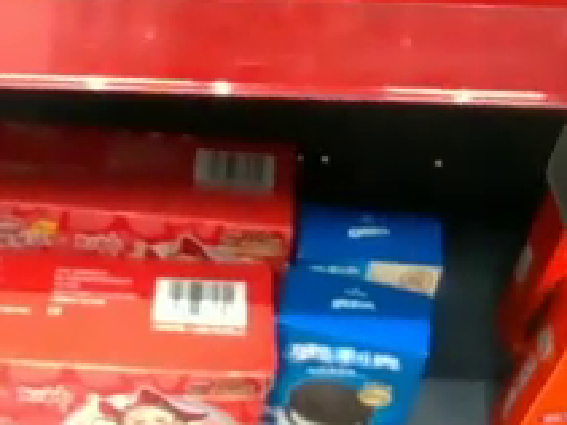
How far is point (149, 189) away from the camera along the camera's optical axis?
1.958ft

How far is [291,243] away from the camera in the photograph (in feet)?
1.95

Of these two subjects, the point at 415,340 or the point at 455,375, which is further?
the point at 455,375

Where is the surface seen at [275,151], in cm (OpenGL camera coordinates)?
(-0.7, 4.3, -63.2)

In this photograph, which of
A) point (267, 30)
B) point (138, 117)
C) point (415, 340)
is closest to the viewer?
point (267, 30)

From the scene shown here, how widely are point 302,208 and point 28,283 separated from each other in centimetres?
19.7

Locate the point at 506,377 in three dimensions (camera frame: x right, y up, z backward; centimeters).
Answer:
(15.7, -11.8, -66.9)

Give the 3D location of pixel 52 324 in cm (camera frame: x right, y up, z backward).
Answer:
(-13.9, -6.7, -51.7)

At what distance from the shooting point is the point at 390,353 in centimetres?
56.3

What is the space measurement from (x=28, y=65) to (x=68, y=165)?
0.950 ft

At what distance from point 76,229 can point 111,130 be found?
0.08 metres

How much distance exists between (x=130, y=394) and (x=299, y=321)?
0.377 feet

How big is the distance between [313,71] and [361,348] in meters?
0.28

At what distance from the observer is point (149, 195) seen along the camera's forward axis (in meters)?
0.59

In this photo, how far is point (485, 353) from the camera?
709 millimetres

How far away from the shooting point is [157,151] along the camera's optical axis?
0.62m

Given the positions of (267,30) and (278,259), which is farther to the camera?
(278,259)

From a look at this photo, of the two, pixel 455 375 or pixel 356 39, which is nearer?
pixel 356 39

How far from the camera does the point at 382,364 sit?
0.57 m

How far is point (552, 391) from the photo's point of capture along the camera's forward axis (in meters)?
0.59

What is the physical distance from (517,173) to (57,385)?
0.46 meters

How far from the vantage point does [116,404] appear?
0.53 m

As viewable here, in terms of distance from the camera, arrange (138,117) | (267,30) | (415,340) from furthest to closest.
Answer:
(138,117) → (415,340) → (267,30)
